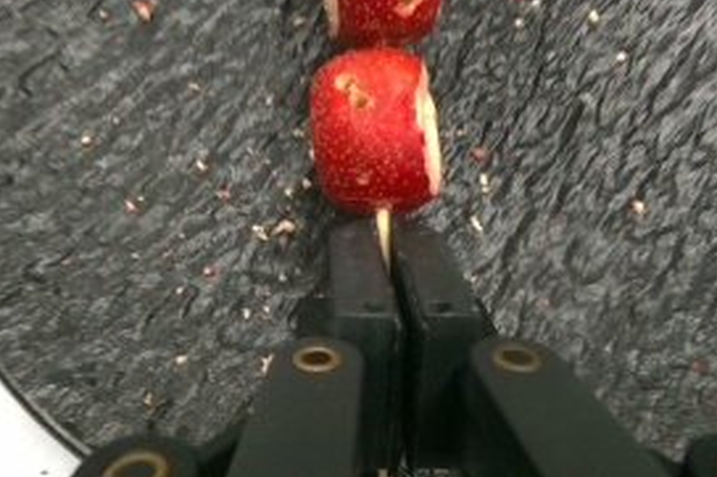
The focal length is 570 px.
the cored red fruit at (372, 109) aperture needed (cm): 2.1
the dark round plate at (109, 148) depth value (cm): 12.7
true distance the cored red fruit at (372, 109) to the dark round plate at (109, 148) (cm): 6.5
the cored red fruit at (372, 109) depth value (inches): 3.7
